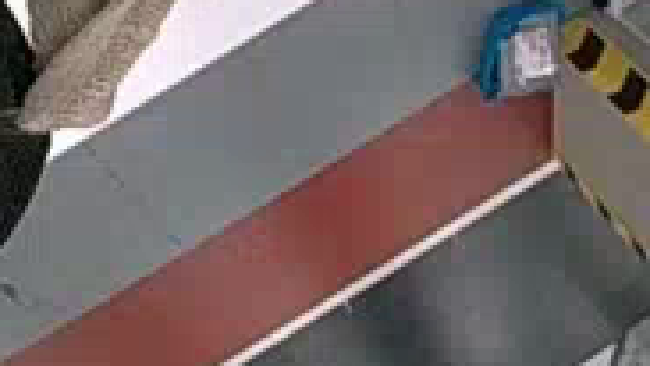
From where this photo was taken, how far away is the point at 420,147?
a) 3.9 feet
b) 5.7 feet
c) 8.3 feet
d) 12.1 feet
c
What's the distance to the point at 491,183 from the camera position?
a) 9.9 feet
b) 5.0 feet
a
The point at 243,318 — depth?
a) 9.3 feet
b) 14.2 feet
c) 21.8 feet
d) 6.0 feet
a
